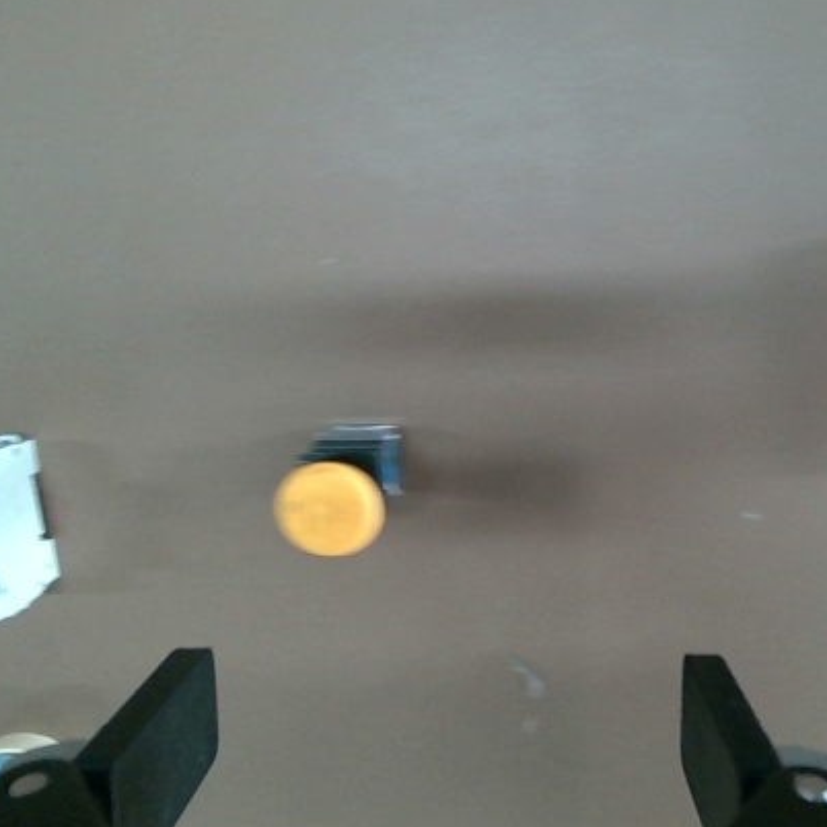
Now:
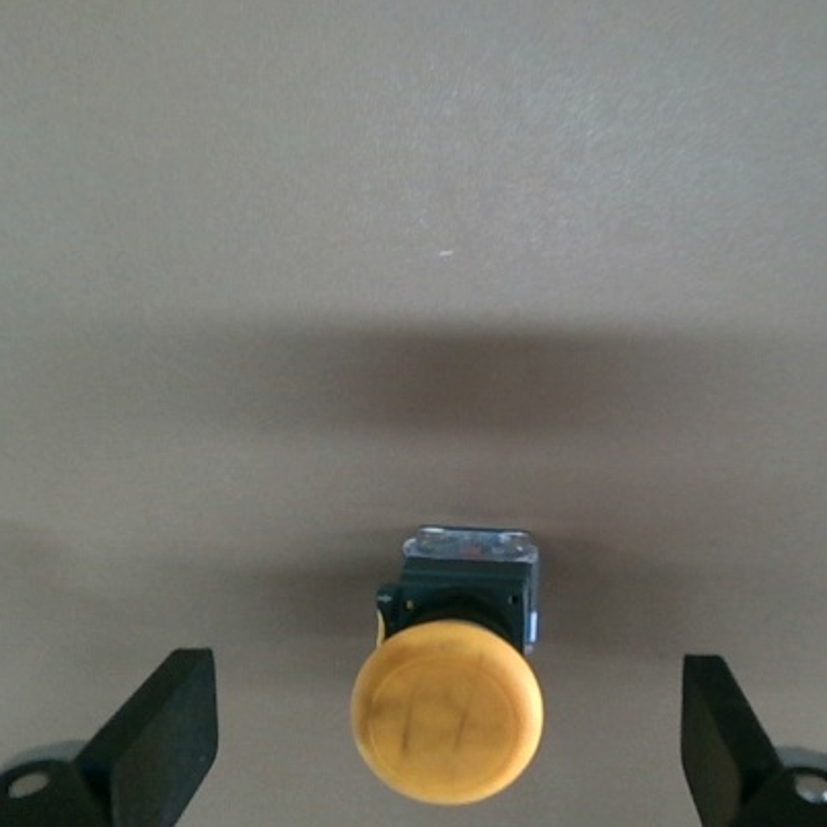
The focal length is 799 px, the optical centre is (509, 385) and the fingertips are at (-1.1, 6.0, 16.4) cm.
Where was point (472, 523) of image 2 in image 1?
[365, 421]
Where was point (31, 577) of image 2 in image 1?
[100, 473]
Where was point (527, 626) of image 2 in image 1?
[385, 474]
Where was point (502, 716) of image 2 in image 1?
[353, 507]
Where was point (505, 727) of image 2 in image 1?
[355, 512]
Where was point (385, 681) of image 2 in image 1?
[292, 492]
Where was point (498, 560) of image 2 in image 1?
[371, 439]
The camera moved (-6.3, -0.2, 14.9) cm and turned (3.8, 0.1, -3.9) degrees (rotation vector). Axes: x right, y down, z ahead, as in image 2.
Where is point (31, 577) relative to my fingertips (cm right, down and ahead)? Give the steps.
Match in image 1: (100, 473)
Lens distortion: small
Without the rotation = (100, 473) rotated by (-3.8, -0.1, 3.9) degrees = (88, 499)
Shift in y = 499 - 577 = -78 px
Pixels from centre = 499 - 385 = 114 px
Depth = (focal length × move down - pixels from centre × move ahead) / shift = (799 × (-0.2) - 114 × 14.9) / (-78) = (-159.8 - 1698.6) / (-78) = -1858.4 / (-78) = 23.8 cm
Right of the camera ≈ -14.4 cm
Down from the camera ≈ 5.8 cm
From the fingertips = (right, down, depth) - fingertips = (-14.4, 5.8, 23.8) - (-1.1, 6.0, 16.4) = (-13.3, -0.2, 7.4) cm
Between the fingers? no
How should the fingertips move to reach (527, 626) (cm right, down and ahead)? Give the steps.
Match in image 1: (385, 474)
Lens distortion: small
Without the rotation = (385, 474) rotated by (-3.8, -0.1, 3.9) degrees = (375, 519)
Shift in x = 375 - 527 = -152 px
Pixels from centre = 375 - 509 = -134 px
Depth = (focal length × move right - pixels from centre × move ahead) / shift = (799 × (-6.3) - (-134) × 14.9) / (-152) = (-5033.7 - (-1996.6)) / (-152) = -3037.1 / (-152) = 20.0 cm
Right of the camera = (x - centre x) × depth / focal length = (527 - 509) × 20.0 / 799 = 0.5 cm
Down from the camera = (y - centre y) × depth / focal length = (626 - 385) × 20.0 / 799 = 6.0 cm
From the fingertips = (right, down, depth) - fingertips = (0.5, 6.0, 20.0) - (-1.1, 6.0, 16.4) = (1.6, 0.0, 3.6) cm
Between the fingers? no
